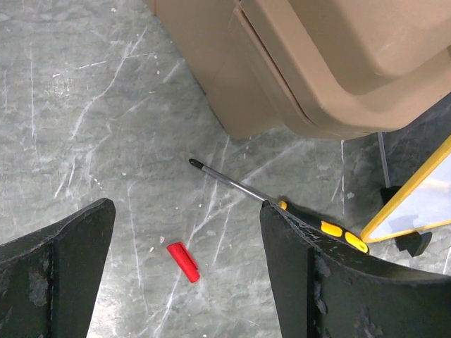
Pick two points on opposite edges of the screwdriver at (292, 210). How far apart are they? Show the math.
True size ~ 19.5 cm
Opposite edges: (189, 161), (368, 247)
Apparent size = sqrt((368 - 189)**2 + (247 - 161)**2) = 199 px
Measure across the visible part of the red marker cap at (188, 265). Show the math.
True size ~ 4.1 cm
Opposite edges: (173, 243), (198, 279)
Apparent size = sqrt((198 - 173)**2 + (279 - 243)**2) = 44 px
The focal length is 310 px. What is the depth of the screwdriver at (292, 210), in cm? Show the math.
Distance = focal length * true size / apparent size = 310 * 19.5 / 199 = 30.4 cm
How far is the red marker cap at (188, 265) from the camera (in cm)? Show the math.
Distance = focal length * true size / apparent size = 310 * 4.1 / 44 = 28.9 cm
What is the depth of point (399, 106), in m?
0.126
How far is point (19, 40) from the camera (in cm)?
27.9
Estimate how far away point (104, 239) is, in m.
0.133
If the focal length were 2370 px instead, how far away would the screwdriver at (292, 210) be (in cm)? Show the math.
Distance = focal length * true size / apparent size = 2370 * 19.5 / 199 = 232.2 cm
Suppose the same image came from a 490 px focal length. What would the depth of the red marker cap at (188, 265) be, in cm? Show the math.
Distance = focal length * true size / apparent size = 490 * 4.1 / 44 = 45.7 cm
